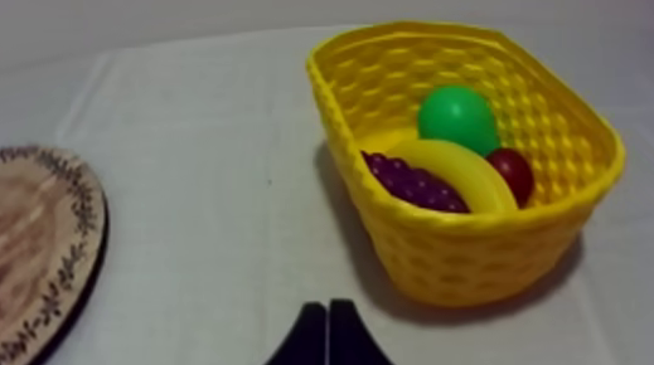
Input: how far away is the spot at (x=291, y=39) from the camera in this shot
[1] 1082 millimeters
[2] 596 millimeters
Output: 2
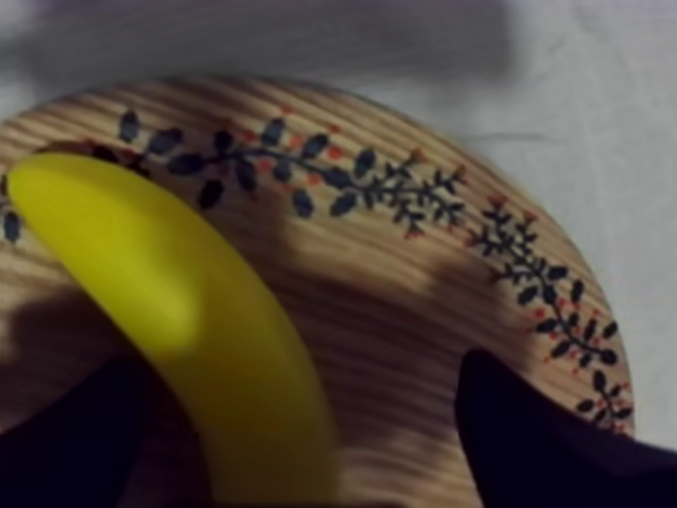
Input: how far away is the spot at (x=642, y=216) from the camera in this shot
[1] 86 millimeters
[2] 167 millimeters
Output: 2
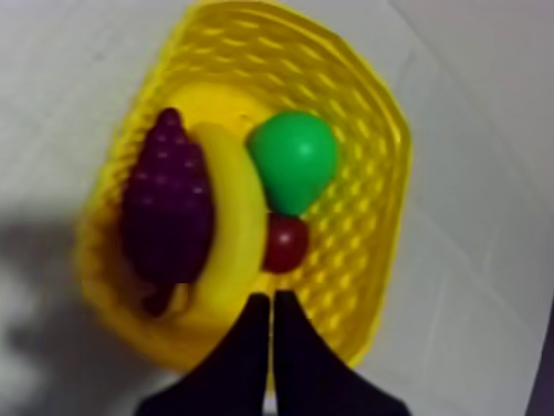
Input: how far away is the banana at (x=232, y=231) from the camera in this shot
[1] 119 millimeters
[2] 178 millimeters
[3] 266 millimeters
Output: 3
